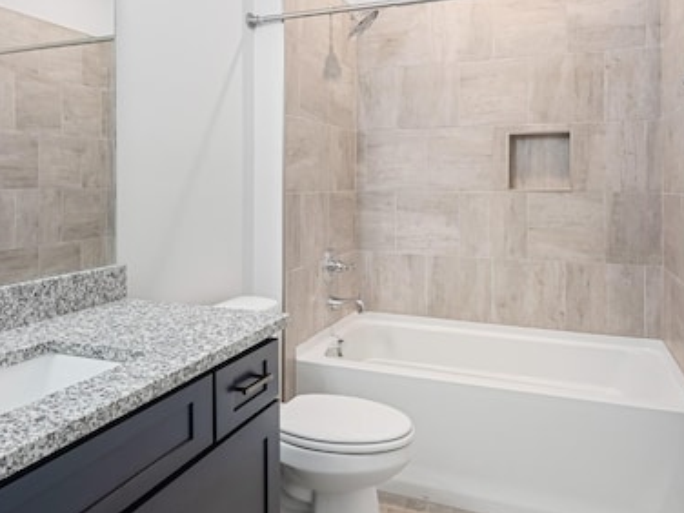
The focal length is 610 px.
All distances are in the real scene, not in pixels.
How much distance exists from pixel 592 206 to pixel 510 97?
0.66 meters

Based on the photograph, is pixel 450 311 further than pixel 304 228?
Yes

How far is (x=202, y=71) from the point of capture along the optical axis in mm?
2083

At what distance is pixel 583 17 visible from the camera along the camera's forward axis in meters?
2.88

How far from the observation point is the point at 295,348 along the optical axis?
264 cm

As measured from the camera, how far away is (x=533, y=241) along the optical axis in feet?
10.1

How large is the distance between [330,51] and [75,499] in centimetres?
247

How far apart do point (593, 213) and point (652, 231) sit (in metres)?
0.26

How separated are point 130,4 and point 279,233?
102 cm

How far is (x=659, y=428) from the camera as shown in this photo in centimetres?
215

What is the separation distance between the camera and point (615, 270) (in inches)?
116

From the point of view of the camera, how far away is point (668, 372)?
2536 mm

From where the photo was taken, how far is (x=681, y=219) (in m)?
2.38

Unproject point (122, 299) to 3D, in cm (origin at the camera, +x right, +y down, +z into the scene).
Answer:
(-63, 12, 174)

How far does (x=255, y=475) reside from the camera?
1.39 meters

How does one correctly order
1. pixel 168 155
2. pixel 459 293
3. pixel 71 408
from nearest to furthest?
1. pixel 71 408
2. pixel 168 155
3. pixel 459 293

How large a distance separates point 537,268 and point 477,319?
1.29 ft

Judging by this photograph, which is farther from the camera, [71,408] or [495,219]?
[495,219]

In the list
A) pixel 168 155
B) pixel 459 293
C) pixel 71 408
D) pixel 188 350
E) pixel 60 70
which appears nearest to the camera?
pixel 71 408

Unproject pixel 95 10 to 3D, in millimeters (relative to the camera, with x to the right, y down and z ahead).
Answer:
(-675, -674, 1617)

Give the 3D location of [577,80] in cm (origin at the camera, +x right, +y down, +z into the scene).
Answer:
(111, -83, 292)

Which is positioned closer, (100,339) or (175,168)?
(100,339)

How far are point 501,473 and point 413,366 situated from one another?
0.83 m
